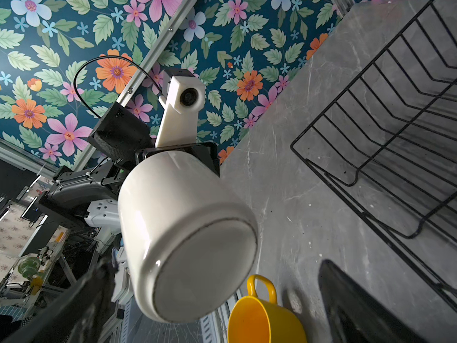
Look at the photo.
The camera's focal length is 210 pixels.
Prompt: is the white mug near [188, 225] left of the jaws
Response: Yes.

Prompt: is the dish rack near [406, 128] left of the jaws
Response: No.

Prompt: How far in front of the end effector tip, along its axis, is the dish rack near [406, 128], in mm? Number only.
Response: 270

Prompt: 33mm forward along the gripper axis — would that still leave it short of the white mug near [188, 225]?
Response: No.

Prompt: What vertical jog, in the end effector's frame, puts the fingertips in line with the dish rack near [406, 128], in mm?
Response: down by 39

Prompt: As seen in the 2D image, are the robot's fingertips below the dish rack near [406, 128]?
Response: Yes.

